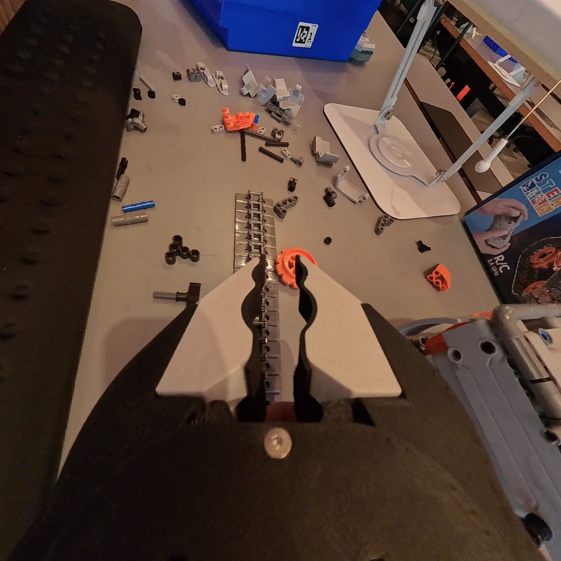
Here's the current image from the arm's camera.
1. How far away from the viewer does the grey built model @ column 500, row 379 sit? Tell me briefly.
10.2cm, roughly.
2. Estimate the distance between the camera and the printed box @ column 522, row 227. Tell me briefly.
Depth: 27.8cm.
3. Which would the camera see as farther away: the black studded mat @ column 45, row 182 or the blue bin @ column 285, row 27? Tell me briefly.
Farther: the blue bin
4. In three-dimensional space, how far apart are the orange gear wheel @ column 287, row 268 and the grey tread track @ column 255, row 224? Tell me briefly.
5.7cm or so.
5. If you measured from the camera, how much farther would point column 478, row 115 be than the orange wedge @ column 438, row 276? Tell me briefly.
Close to 213.9cm.
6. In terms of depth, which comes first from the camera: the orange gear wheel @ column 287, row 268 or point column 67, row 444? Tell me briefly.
I'd say point column 67, row 444.
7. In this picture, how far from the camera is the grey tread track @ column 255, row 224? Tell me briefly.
The grey tread track @ column 255, row 224 sits about 22.3cm away.
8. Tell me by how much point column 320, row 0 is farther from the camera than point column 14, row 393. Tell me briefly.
Just about 23.3cm.
